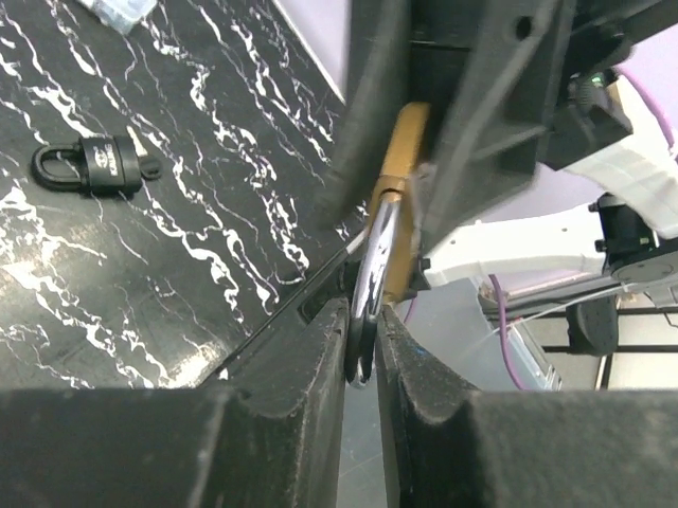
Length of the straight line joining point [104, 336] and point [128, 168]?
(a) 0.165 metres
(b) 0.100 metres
a

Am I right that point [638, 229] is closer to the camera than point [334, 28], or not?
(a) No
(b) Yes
b

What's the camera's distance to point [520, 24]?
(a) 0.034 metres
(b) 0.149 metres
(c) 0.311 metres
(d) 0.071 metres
b

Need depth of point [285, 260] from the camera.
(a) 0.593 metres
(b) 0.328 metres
a

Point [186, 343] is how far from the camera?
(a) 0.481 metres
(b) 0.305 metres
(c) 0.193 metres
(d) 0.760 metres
a

